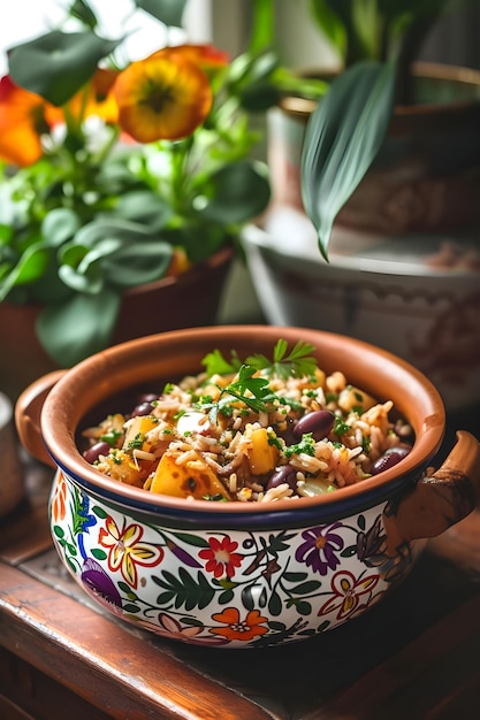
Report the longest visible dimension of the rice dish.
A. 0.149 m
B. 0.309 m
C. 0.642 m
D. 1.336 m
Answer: A
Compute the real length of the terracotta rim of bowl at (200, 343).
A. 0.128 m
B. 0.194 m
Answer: B
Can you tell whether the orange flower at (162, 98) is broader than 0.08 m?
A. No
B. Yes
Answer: A
